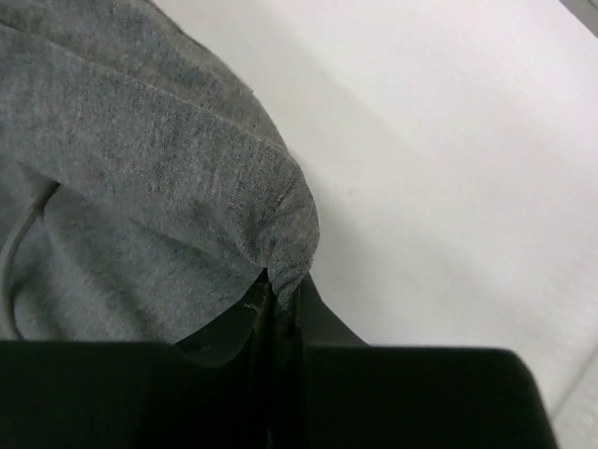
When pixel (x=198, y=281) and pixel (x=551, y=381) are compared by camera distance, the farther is pixel (x=551, y=381).
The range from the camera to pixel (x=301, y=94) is 25.8cm.
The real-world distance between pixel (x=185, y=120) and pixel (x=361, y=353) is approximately 16.0cm.
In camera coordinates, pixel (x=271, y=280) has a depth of 12.8cm.
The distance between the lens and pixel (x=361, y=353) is 3.3cm.
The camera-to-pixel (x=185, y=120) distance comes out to 17.2cm.
